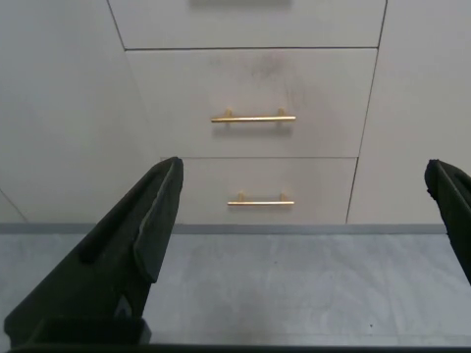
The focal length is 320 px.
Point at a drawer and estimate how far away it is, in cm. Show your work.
Pixel: (159, 24)
Opposite edges: (117, 24), (381, 24)
Size in pixels = 381 − 117 = 264 px
True size ≈ 39.7 cm
Depth = focal length × true size / size in pixels = 320 × 39.7 / 264 = 48.1 cm
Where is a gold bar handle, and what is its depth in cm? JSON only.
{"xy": [281, 118], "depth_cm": 59.1}
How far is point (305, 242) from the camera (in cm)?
83.7
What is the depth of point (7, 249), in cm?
85.7
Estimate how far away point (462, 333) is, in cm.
68.1
